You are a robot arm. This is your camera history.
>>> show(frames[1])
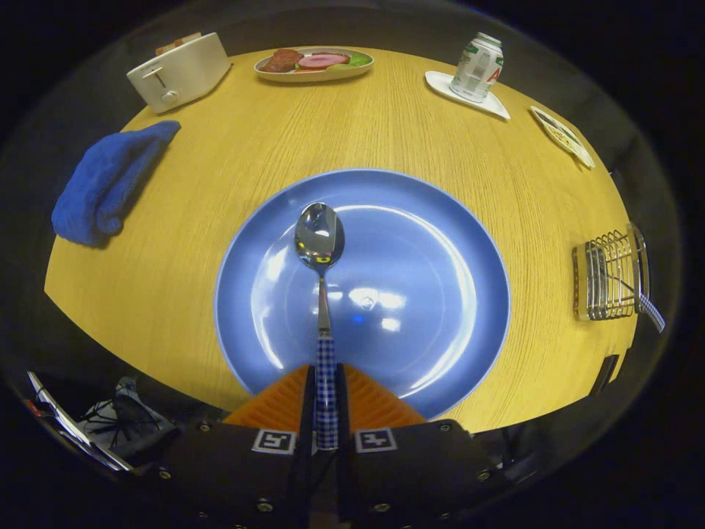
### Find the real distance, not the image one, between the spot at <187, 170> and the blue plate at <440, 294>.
11.1 inches.

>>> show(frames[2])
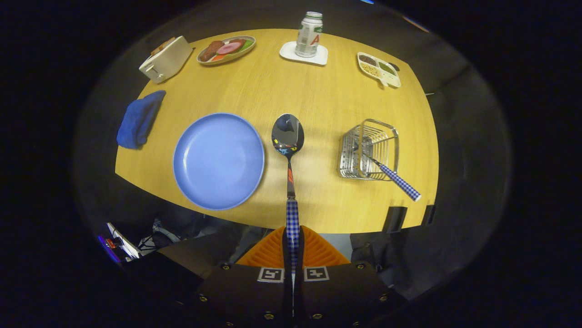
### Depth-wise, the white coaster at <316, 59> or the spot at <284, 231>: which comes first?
The spot at <284, 231>.

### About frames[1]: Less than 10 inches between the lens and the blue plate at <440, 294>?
Yes.

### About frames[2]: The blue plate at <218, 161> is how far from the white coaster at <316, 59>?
15.4 inches.

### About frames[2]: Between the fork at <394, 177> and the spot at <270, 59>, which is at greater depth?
The spot at <270, 59>.

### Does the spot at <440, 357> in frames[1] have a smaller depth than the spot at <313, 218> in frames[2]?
Yes.

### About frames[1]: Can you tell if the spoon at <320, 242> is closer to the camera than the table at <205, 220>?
Yes.

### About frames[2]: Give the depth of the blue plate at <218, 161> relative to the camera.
10.5 inches.

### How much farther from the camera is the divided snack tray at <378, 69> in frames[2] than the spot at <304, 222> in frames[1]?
6.2 inches.

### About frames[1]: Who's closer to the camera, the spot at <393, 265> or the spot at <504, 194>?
The spot at <393, 265>.

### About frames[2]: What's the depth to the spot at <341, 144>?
11.2 inches.

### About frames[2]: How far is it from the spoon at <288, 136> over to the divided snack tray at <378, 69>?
17.9 inches.

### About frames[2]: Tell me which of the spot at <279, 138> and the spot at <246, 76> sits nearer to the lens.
The spot at <279, 138>.

